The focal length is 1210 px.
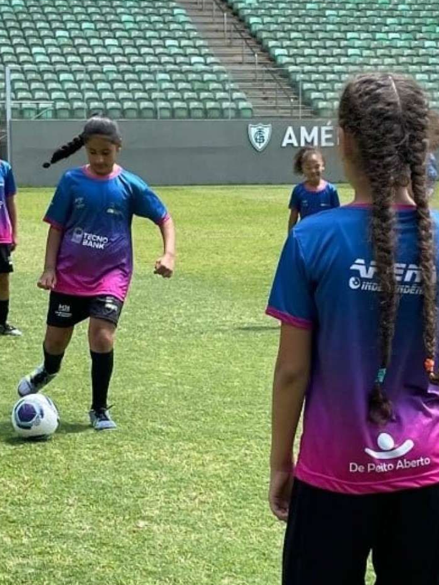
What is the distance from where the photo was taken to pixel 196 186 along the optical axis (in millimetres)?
30466

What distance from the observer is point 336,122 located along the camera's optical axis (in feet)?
9.50

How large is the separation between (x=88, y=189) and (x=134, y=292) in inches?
242

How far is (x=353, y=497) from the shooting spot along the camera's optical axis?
283 centimetres

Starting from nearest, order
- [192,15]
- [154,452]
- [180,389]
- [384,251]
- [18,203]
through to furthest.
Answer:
[384,251]
[154,452]
[180,389]
[18,203]
[192,15]

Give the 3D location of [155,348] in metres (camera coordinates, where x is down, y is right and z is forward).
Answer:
(0.47, -0.53, 9.95)

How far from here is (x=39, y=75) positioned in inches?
1231

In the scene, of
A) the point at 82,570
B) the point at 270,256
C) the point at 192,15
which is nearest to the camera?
the point at 82,570

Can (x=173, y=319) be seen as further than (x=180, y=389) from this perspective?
Yes

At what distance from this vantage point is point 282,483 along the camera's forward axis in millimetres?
2993

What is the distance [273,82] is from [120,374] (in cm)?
2510

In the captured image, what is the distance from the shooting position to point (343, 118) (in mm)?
2876

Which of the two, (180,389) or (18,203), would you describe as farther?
(18,203)

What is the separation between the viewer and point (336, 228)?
280 centimetres

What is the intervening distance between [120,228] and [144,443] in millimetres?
1353

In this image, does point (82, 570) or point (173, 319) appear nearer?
point (82, 570)

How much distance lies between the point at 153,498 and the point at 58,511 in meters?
0.48

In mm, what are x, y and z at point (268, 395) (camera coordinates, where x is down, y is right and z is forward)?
(708, 338, 8262)

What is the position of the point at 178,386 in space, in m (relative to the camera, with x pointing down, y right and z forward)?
(0.67, -0.29, 8.46)

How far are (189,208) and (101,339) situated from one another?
16470 millimetres

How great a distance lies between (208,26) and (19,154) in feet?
29.7

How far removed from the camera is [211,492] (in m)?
5.89

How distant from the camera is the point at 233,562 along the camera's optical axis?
493 cm
